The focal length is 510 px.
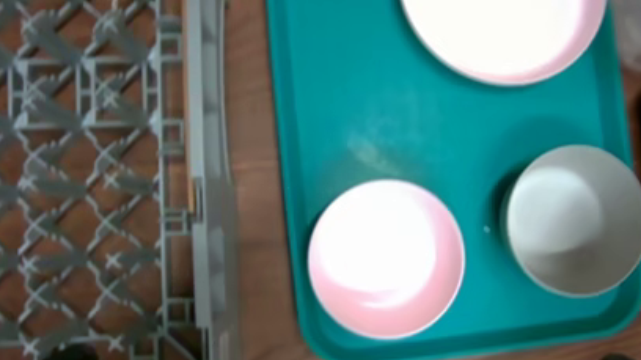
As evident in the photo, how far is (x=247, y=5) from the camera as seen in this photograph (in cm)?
44.7

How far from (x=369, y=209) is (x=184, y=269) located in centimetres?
15.7

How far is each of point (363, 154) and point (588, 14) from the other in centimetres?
23.5

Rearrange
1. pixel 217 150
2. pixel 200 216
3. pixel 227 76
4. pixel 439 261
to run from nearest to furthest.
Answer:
pixel 200 216 → pixel 217 150 → pixel 439 261 → pixel 227 76

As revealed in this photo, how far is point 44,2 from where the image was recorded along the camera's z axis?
429 mm

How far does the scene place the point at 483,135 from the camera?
1.451 feet

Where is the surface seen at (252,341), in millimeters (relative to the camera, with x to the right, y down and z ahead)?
(-56, 135, 424)

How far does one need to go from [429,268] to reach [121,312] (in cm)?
24.8

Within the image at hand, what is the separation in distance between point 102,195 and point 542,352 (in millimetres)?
395

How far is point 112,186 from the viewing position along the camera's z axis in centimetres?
41.7

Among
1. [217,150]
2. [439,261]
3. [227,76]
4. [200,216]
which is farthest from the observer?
[227,76]

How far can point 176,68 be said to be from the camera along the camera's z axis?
1.404 ft

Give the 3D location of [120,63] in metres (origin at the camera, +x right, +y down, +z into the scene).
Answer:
(-0.162, -0.094, 0.424)

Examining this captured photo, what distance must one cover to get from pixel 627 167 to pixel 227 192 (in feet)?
1.050

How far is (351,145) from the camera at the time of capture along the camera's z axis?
438mm

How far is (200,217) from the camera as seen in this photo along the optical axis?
12.97 inches

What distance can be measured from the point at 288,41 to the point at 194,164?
0.163 meters

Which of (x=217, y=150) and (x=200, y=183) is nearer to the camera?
(x=200, y=183)

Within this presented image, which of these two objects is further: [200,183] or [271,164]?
[271,164]

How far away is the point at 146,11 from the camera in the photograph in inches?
17.15

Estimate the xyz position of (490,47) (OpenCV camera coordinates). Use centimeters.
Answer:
(14.9, -11.6, 44.2)

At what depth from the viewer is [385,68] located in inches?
17.49
